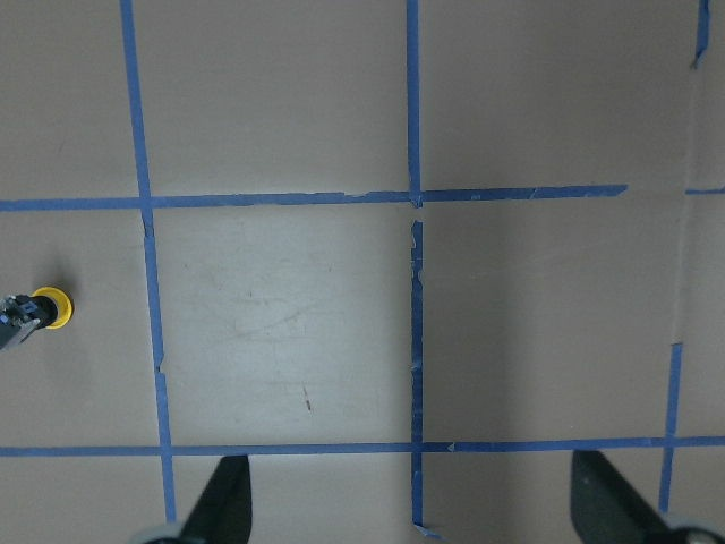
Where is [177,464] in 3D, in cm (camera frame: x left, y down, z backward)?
(18.9, 18.8, -51.6)

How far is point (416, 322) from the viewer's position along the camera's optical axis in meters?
0.490

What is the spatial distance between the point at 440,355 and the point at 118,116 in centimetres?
35.5

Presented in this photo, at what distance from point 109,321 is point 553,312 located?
410 mm

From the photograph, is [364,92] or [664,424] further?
[664,424]

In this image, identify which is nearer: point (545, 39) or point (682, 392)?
point (545, 39)

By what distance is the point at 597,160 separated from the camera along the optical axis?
1.514 ft

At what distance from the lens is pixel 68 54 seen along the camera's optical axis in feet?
1.461

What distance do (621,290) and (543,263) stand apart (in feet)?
0.252

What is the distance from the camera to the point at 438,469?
516mm

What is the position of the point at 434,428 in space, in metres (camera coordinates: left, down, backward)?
(-0.060, 0.151, -0.509)

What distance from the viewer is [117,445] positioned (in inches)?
20.21

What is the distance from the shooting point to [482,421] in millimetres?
507

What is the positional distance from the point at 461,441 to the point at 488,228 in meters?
0.207

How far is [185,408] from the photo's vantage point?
1.661ft

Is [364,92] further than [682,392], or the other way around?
[682,392]

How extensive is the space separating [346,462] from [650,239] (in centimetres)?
35.1

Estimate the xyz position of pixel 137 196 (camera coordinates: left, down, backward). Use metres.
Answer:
(0.207, -0.066, -0.469)

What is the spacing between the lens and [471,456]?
51.3 cm

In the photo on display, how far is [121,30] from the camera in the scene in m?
0.441

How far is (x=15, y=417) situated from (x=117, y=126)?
29.8 cm
